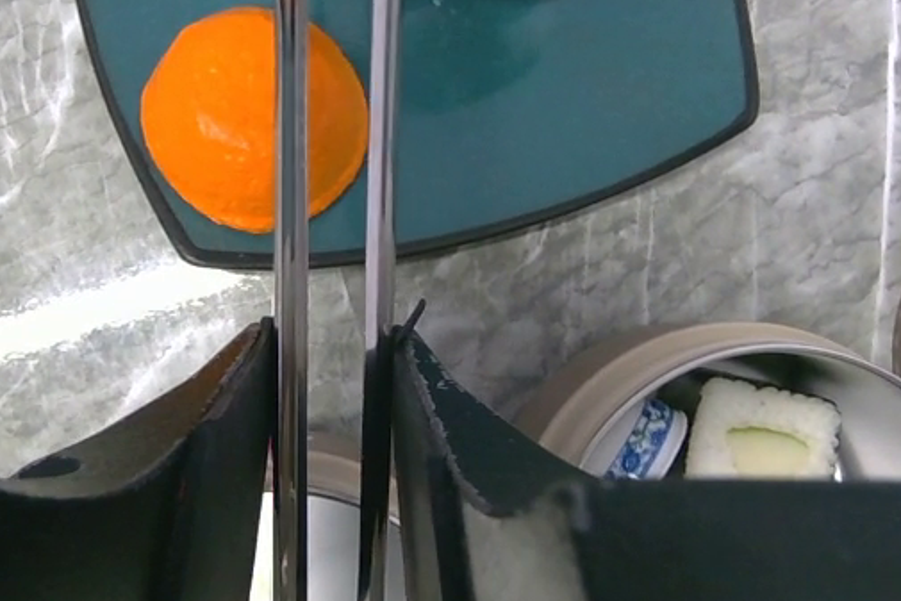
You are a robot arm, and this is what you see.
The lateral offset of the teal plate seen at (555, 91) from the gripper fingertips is 62 millimetres to the right.
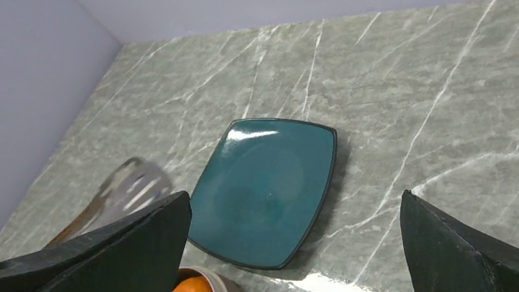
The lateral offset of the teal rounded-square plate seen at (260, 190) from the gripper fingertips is 52 millimetres to the left.
